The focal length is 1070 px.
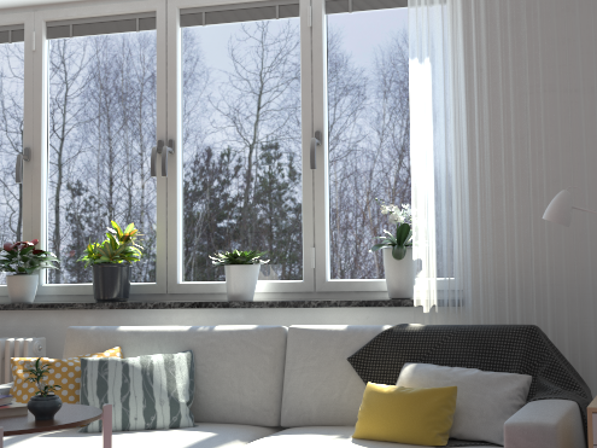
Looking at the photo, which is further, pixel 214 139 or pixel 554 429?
pixel 214 139

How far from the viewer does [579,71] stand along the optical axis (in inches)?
168

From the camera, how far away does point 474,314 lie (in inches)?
174

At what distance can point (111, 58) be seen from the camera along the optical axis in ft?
17.9

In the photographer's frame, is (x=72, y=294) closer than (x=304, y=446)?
No

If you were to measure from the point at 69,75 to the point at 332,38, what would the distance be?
143 centimetres

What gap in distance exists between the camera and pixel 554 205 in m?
3.85

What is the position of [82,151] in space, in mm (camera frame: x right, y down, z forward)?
(-1084, -368, 5499)

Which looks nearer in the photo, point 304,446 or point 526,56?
point 304,446

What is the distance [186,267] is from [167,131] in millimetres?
672

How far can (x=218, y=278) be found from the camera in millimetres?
5199

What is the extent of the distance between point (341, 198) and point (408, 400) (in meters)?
1.44

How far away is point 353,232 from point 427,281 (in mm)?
598

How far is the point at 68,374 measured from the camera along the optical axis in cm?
447

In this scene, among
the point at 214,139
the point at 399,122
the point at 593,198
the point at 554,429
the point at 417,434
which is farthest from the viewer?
the point at 214,139

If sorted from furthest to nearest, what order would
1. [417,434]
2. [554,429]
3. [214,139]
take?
[214,139] → [417,434] → [554,429]

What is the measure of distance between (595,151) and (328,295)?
1.43 metres

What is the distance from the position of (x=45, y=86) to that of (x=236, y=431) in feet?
7.47

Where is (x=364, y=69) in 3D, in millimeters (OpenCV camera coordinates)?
(310, -721, 4961)

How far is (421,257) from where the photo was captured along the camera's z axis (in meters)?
4.51

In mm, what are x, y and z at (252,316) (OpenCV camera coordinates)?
(-201, 413, 4849)

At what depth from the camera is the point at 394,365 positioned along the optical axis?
4.19m

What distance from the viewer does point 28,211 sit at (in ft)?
18.2
